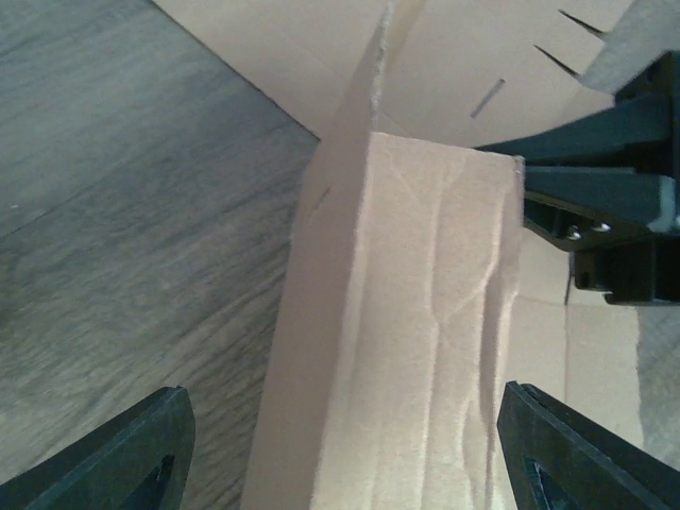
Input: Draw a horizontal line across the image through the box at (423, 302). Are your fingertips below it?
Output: Yes.
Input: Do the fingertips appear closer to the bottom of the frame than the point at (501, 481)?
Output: No.
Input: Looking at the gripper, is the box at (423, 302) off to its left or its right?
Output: Right, I think.
